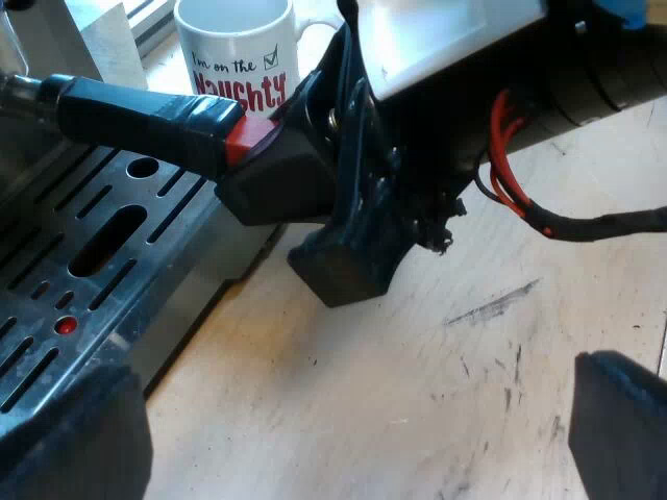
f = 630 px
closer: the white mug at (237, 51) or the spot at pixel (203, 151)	the spot at pixel (203, 151)
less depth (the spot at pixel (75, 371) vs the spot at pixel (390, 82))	the spot at pixel (390, 82)
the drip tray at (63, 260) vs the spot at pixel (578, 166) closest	the drip tray at (63, 260)
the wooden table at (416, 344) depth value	36.7 cm
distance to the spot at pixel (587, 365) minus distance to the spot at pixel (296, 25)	-33.4 cm
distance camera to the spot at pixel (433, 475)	31.8 cm
